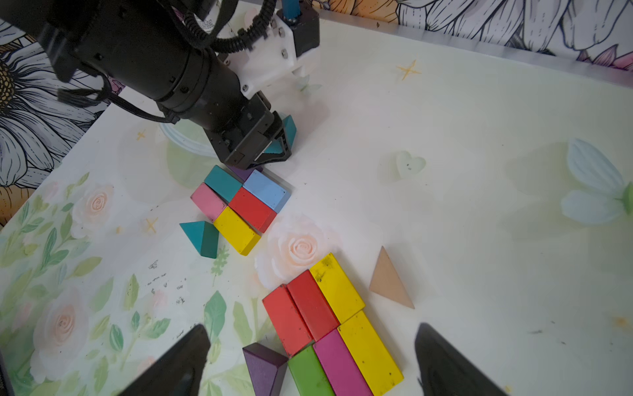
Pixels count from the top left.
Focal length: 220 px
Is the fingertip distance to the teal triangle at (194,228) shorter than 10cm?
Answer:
no
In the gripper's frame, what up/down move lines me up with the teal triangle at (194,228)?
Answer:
down by 5.8cm
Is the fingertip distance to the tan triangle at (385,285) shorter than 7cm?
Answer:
no
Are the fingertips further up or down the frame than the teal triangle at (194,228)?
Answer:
down
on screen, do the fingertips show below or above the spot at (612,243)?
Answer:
below
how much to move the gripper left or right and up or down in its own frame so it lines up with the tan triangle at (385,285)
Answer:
right by 6.7cm, down by 6.2cm
